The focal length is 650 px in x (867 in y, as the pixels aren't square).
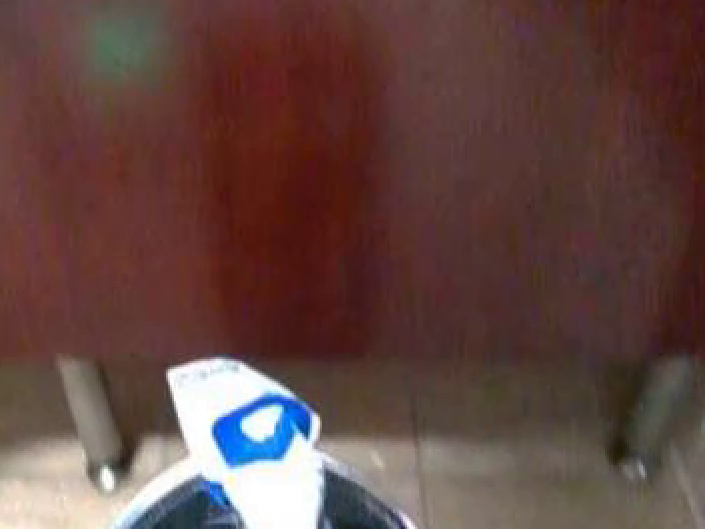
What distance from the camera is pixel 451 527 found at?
73.0 centimetres

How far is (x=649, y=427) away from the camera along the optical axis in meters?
0.736

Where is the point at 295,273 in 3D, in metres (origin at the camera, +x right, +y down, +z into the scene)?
(-0.047, 0.006, 0.526)

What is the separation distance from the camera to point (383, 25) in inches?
16.83

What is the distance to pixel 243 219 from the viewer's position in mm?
496

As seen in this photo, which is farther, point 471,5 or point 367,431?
point 367,431

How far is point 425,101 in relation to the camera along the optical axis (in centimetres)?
45.5

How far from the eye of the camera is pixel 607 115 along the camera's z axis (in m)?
0.470

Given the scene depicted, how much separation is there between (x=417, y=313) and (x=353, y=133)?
0.143 meters

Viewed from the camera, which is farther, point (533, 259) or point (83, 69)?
point (533, 259)

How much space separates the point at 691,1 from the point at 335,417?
508mm

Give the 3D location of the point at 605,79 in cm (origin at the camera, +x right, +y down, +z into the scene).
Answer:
(15.9, -8.8, 45.7)

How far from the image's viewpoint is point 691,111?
1.550ft

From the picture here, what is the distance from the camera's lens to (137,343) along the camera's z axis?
22.07 inches

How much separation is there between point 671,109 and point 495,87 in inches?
4.55

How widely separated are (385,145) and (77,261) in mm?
257

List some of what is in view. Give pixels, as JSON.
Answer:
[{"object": "sachet", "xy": [249, 443]}]

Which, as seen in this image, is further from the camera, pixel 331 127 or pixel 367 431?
pixel 367 431
